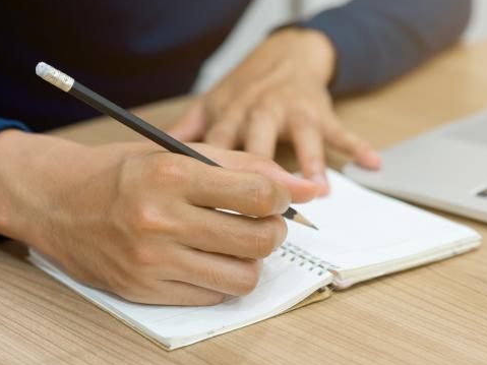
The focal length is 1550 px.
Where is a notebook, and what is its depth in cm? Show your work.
Location: (303, 262)
Opposite edges: (117, 317), (471, 229)
Size in pixels = sqrt((471 - 117)**2 + (317 - 229)**2) = 365 px
True size ~ 19.8 cm
Distance from the camera = focal length * true size / size in pixels = 1550 * 19.8 / 365 = 84.1 cm
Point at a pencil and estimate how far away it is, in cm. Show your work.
Location: (134, 123)
Opposite edges: (37, 66), (317, 229)
Size in pixels = sqrt((317 - 37)**2 + (229 - 66)**2) = 324 px
True size ~ 16.3 cm
Distance from the camera = focal length * true size / size in pixels = 1550 * 16.3 / 324 = 78.0 cm
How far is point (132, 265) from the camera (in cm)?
78.4
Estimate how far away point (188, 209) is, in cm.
78.0
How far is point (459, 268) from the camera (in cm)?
85.1
